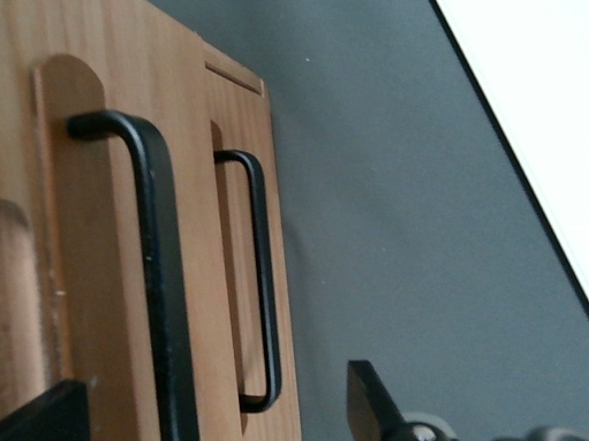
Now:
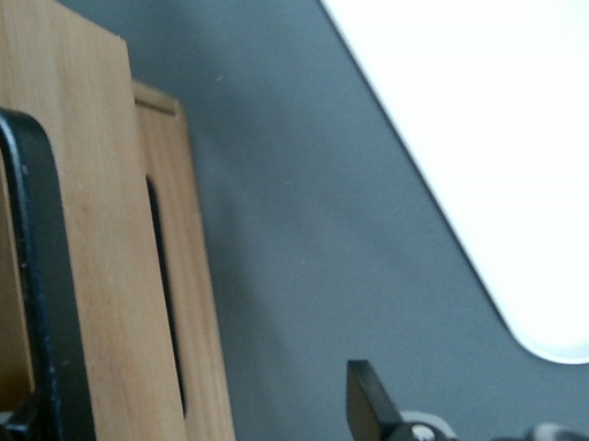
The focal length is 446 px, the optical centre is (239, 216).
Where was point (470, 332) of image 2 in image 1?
[557, 329]
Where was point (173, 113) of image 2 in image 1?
[259, 93]
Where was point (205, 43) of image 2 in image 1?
[294, 21]
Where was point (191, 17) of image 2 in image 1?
out of view
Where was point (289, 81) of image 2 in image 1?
[382, 64]
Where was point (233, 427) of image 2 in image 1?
[298, 406]
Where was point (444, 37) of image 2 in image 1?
[557, 25]
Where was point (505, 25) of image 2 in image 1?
out of view
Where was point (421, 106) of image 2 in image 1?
[524, 97]
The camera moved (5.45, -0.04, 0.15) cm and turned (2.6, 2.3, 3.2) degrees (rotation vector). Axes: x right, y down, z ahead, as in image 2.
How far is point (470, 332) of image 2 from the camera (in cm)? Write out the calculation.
In image 1: (557, 329)
Lens distortion: small
Without the rotation = (557, 329) rotated by (-2.6, -2.3, -3.2) degrees = (540, 330)
Disparity in x = 540 − 470 = 70 px
Pixels from centre = 540 − 239 = 301 px
Depth = (focal length × move right − pixels from centre × move ahead) / disparity = (446 × 5.45 − 301 × 0.15) / 70 = (2430.7 − 45.15) / 70 = 2385.55 / 70 = 34.1 cm
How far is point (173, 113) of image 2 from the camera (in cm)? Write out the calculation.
In image 1: (259, 93)
Lens distortion: small
Without the rotation = (259, 93) rotated by (-2.6, -2.3, -3.2) degrees = (235, 114)
Disparity in x = 235 − 173 = 62 px
Pixels from centre = 235 − 239 = -4 px
Depth = (focal length × move right − pixels from centre × move ahead) / disparity = (446 × 5.45 − (-4) × 0.15) / 62 = (2430.7 − (-0.6)) / 62 = 2431.3 / 62 = 39.2 cm
